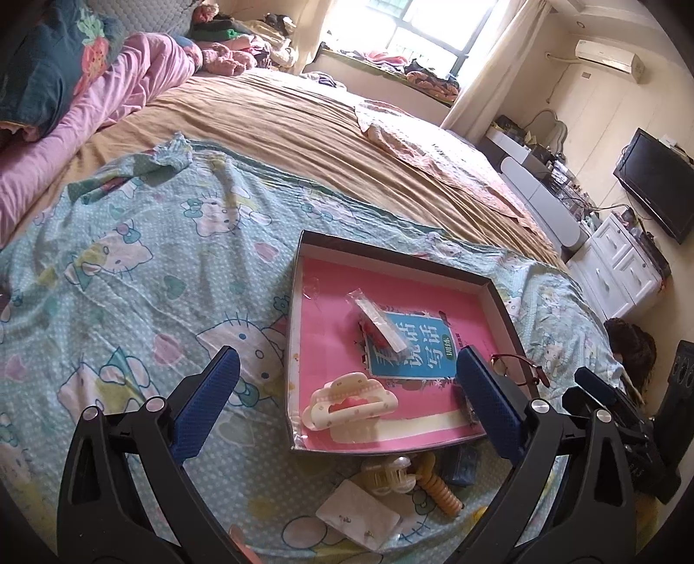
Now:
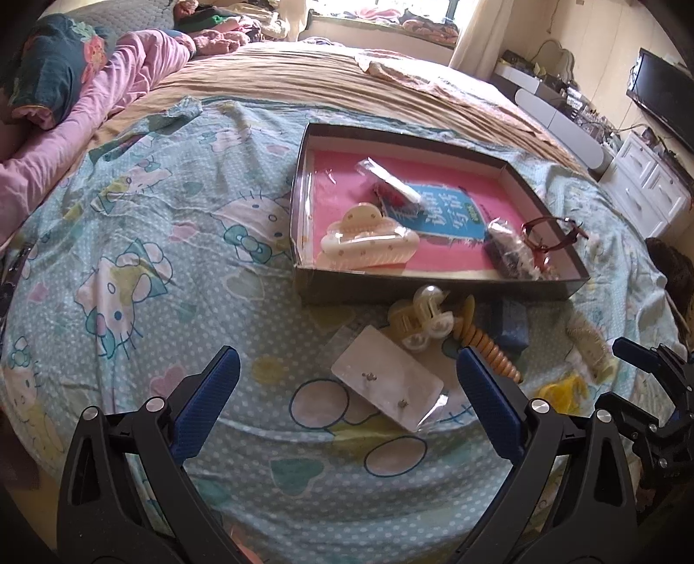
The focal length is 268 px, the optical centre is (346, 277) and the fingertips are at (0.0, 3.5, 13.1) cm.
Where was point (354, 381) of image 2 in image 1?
[332, 521]
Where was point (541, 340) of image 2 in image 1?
[487, 467]
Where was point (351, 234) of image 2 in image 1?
[339, 400]
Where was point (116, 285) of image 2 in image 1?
[104, 403]
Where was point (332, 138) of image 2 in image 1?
[323, 248]
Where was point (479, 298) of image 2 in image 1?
[438, 451]
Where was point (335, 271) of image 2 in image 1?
[323, 451]
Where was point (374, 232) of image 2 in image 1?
[358, 396]
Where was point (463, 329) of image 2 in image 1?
[421, 477]
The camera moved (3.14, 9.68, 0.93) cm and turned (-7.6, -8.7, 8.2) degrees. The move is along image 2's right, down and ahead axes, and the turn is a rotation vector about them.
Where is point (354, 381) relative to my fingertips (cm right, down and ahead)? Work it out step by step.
Match in image 1: (332, 521)
Lens distortion: too large to triangulate
Estimated depth ≈ 14.2 cm
Right of the camera ≈ 0.4 cm
Down from the camera ≈ 5.8 cm
Offset = (right, down, depth) - fingertips = (0.4, 5.8, 14.2) - (0.0, 3.5, 13.1) = (0.4, 2.3, 1.1) cm
Between the fingers? no
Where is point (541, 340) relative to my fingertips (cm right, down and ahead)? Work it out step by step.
Match in image 1: (487, 467)
Lens distortion: too large to triangulate
Estimated depth ≈ 19.0 cm
Right of the camera ≈ 17.7 cm
Down from the camera ≈ 5.7 cm
Offset = (right, down, depth) - fingertips = (17.7, 5.7, 19.0) - (0.0, 3.5, 13.1) = (17.7, 2.2, 5.9) cm
Between the fingers? no
